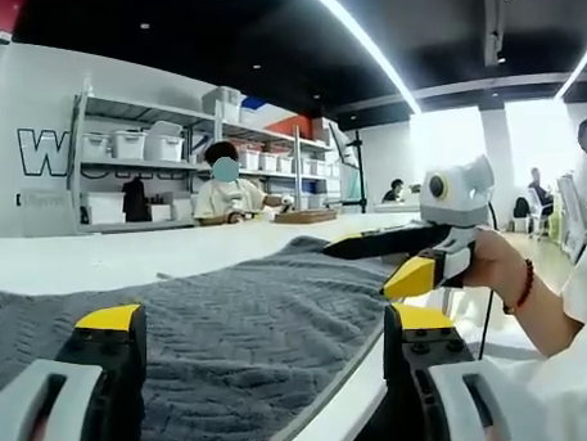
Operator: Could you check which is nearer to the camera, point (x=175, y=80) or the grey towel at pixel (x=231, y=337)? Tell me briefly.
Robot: The grey towel at pixel (x=231, y=337), it seems.
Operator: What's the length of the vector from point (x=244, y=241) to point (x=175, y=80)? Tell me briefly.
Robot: Roughly 307.1 centimeters.
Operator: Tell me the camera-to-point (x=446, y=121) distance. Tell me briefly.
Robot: I'd estimate 481.0 centimeters.
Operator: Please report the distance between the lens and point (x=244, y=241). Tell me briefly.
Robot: About 89.6 centimeters.
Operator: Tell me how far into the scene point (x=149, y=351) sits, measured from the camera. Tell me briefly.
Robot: It's 19.4 centimeters away.
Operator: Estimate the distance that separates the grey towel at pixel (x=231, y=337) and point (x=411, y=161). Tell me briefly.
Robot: Just about 593.6 centimeters.
